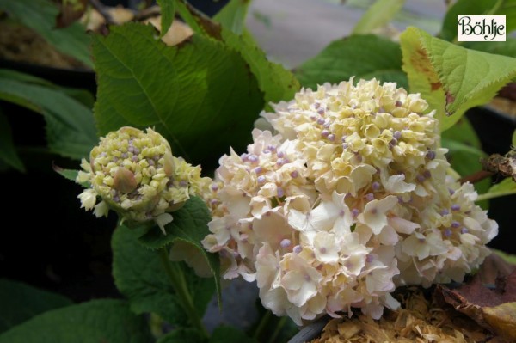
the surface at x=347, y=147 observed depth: 17.5 in.
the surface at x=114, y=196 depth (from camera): 17.2 in.
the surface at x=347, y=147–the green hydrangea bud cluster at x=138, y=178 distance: 4.1 in.
